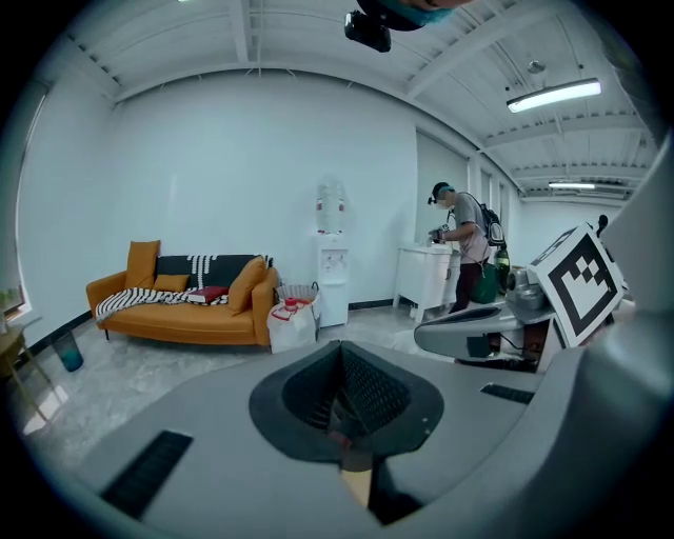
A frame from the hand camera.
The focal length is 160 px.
> whats closer to the camera the spot at pixel <310, 195> or the person at <463, 247>
person at <463, 247>
> Which is the more distant of the spot at pixel <266, 193> and the spot at pixel <299, 301>?
spot at pixel <266, 193>
> Report the depth value at the spot at pixel <196, 272>. Answer in meters.
1.20
> Find the depth of the spot at pixel <277, 301>. Answer in meters.
1.08
> Estimate the distance that separates the person at <463, 247> and the spot at pixel <196, 272>. Answer in meters.
2.45
> What is the distance between the camera and the spot at pixel <225, 272> (meters)?
1.29
